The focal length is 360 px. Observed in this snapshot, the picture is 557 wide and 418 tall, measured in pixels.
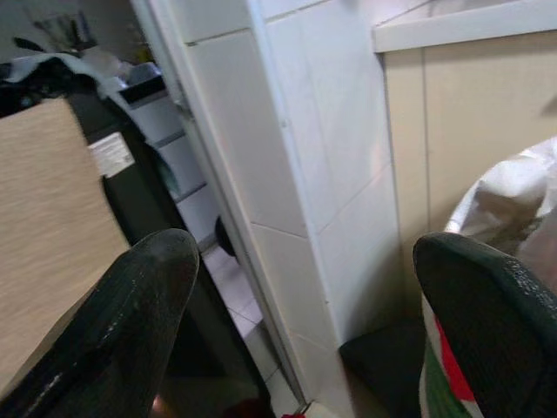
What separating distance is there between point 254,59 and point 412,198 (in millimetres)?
398

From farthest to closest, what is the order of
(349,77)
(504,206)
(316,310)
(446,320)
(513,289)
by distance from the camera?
1. (316,310)
2. (349,77)
3. (504,206)
4. (446,320)
5. (513,289)

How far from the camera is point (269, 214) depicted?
1.644 feet

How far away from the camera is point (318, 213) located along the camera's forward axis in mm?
485

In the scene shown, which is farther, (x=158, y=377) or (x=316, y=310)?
(x=316, y=310)

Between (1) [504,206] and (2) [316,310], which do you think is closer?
(1) [504,206]

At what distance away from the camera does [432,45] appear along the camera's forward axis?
46.5 cm

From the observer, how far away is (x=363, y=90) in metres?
0.511

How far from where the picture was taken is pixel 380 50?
504 millimetres

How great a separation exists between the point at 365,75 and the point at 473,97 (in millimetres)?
149

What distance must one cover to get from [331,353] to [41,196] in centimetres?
52.5

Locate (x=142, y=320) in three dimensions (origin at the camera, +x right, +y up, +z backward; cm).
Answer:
(-2.7, -2.1, -6.7)

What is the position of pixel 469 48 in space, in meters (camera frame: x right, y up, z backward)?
(0.237, 0.209, -0.443)

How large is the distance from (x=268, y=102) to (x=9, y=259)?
320 mm

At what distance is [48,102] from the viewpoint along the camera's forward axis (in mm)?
407

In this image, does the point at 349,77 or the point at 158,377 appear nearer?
the point at 158,377

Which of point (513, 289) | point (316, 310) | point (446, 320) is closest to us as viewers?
point (513, 289)

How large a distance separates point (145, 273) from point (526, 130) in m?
0.527

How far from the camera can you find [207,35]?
1.251 ft

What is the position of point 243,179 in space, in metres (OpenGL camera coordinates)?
(-0.057, 0.044, -0.492)

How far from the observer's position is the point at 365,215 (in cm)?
57.9

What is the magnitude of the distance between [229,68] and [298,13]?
0.330ft

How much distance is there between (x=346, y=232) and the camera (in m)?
0.547
